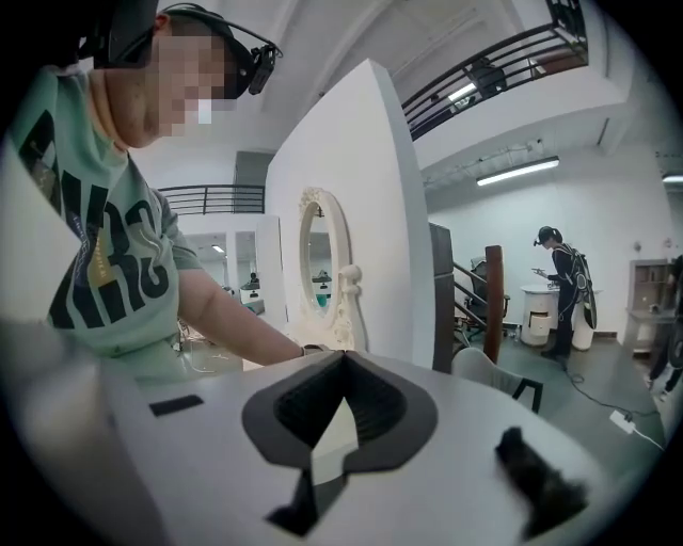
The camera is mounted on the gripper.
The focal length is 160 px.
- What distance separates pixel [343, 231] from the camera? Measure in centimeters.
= 59.0
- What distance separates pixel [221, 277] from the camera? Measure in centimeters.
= 398.9
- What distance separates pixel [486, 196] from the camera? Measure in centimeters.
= 209.7
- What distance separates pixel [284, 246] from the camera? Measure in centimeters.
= 170.8
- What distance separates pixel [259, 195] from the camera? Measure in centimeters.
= 383.5
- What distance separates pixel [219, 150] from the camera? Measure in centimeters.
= 316.0
